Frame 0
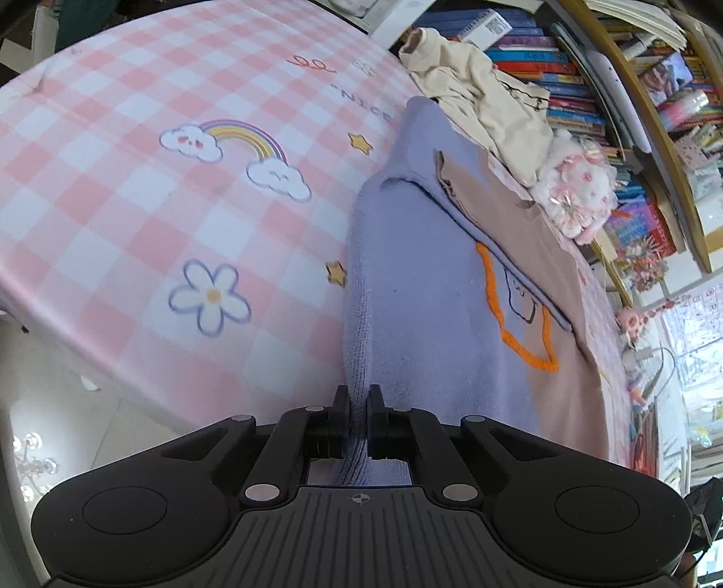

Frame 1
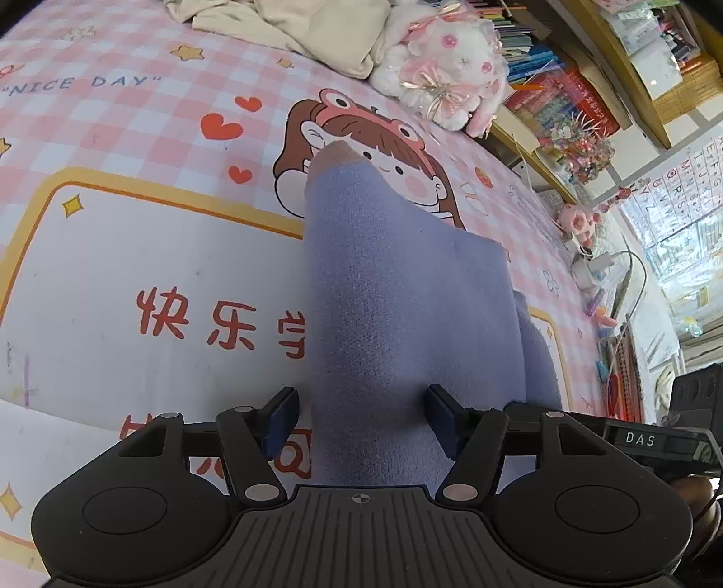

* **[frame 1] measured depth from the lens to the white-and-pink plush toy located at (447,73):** 333 mm.
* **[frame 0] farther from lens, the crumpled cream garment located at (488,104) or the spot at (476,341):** The crumpled cream garment located at (488,104).
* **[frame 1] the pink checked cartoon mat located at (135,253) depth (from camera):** 143 mm.
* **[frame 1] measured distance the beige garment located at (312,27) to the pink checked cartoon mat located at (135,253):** 340 mm.
